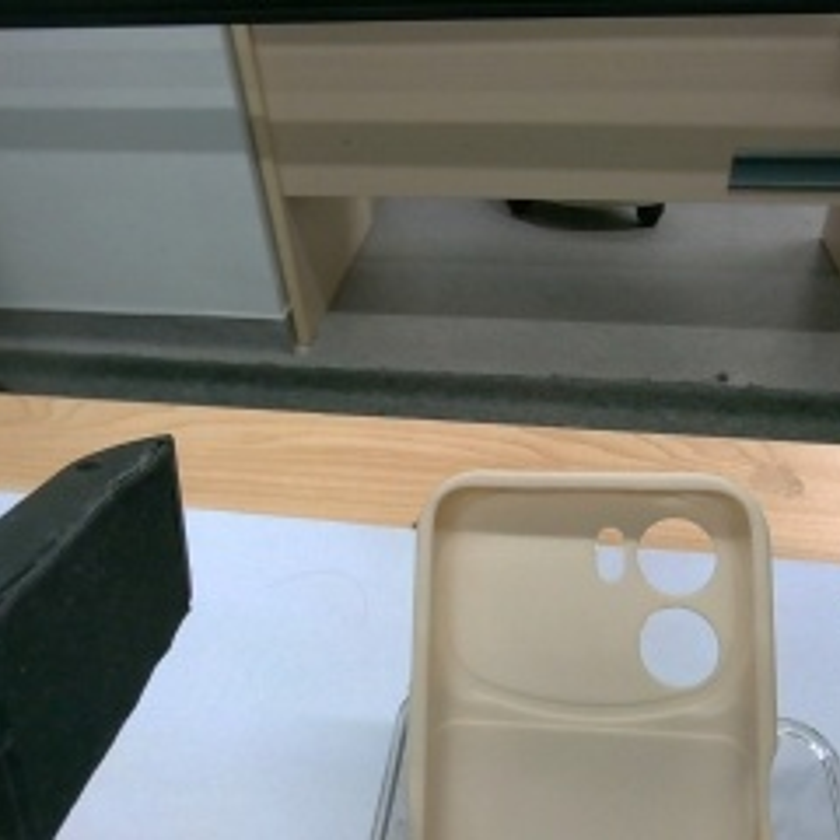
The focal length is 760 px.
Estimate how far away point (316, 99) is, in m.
1.276
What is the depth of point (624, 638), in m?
0.180
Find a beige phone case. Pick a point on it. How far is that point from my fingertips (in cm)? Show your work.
Where the fingertips would meet: pixel (513, 463), depth ≈ 11.2 cm
Beige phone case: pixel (589, 684), depth ≈ 17.8 cm
Forward = object depth - fingertip depth = 17.8 - 11.2 = 6.6 cm
Right of the fingertips ≈ 2.3 cm
Down from the fingertips ≈ 5.6 cm
Straight-line distance = √(forward² + right² + down²) = √(6.6² + 2.3² + 5.6²) = 9.0 cm
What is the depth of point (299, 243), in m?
1.508
